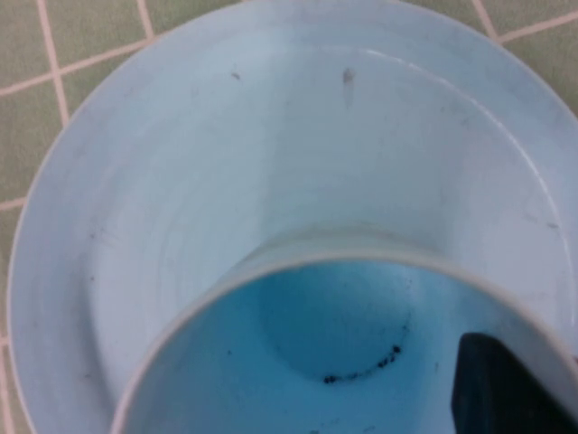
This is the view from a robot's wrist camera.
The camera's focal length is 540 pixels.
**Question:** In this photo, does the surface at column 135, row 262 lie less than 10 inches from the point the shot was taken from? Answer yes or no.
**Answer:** Yes.

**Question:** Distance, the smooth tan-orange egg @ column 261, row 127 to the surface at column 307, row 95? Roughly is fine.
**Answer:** There isn't a smooth tan-orange egg in this view.

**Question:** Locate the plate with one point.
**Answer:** column 181, row 181

